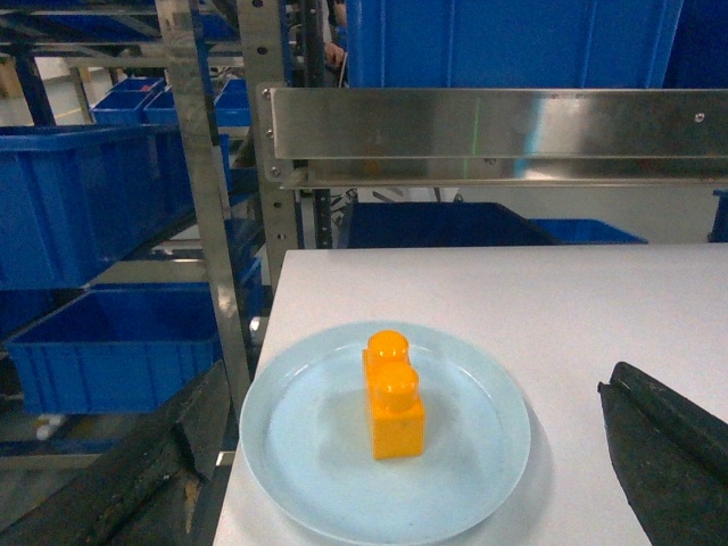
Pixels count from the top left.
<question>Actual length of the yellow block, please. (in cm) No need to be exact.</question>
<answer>8 cm</answer>
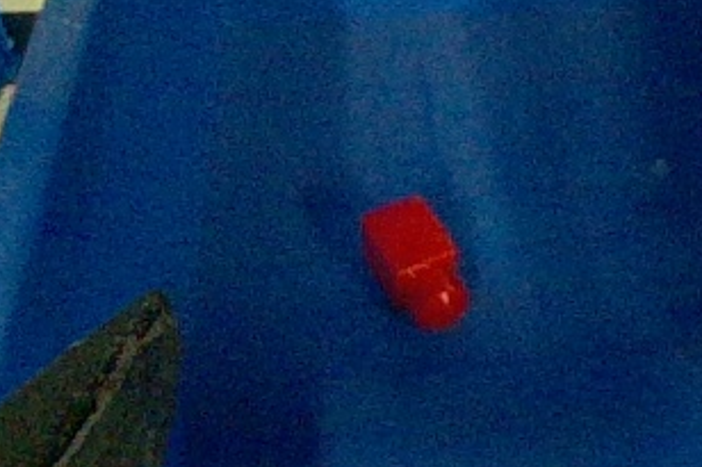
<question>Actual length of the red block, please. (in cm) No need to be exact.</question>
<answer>6 cm</answer>
